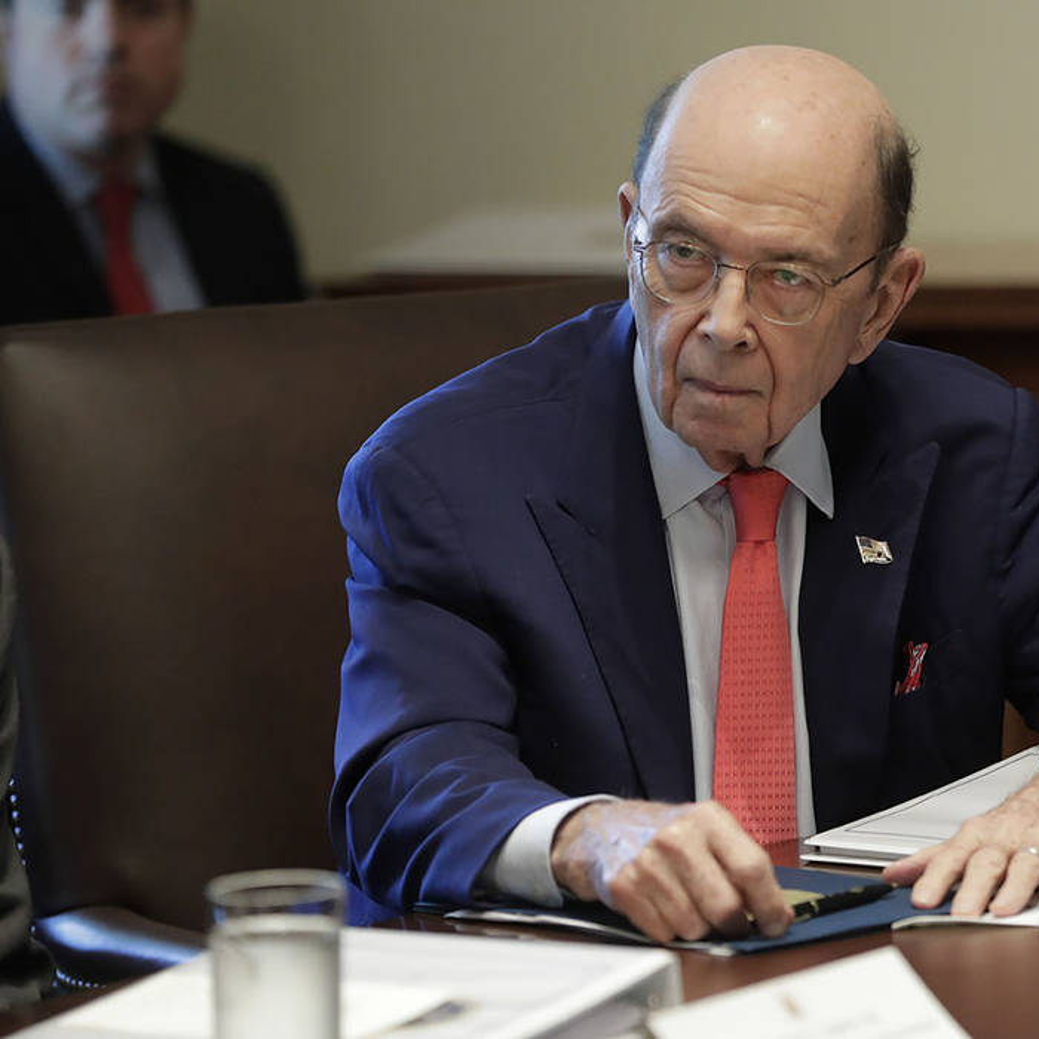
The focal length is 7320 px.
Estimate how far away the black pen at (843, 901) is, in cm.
462.5
